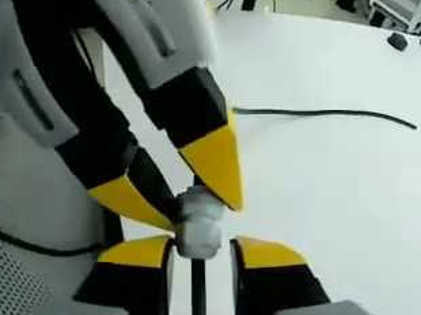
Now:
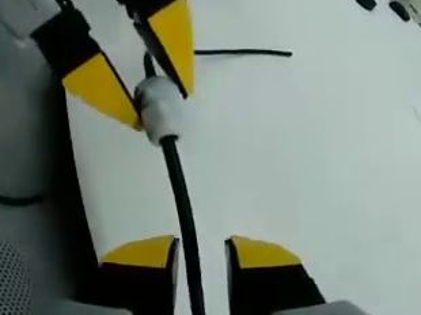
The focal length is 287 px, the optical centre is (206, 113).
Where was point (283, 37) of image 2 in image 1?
[321, 87]
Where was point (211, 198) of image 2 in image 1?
hidden
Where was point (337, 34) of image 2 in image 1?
[372, 81]
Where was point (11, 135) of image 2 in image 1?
[59, 188]
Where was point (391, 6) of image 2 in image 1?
out of view
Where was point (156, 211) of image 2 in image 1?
hidden
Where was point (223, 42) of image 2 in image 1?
[264, 97]
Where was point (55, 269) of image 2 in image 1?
hidden
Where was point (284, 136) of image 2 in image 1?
[324, 189]
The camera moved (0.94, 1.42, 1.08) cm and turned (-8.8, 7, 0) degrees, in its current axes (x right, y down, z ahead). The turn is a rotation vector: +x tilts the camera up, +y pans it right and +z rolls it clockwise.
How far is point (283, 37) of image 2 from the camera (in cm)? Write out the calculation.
In image 1: (321, 87)
Lens distortion: too large to triangulate
Estimated depth ≈ 45.5 cm
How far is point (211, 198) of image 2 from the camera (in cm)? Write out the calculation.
In image 1: hidden, so can't triangulate
Estimated depth ≈ 25.2 cm
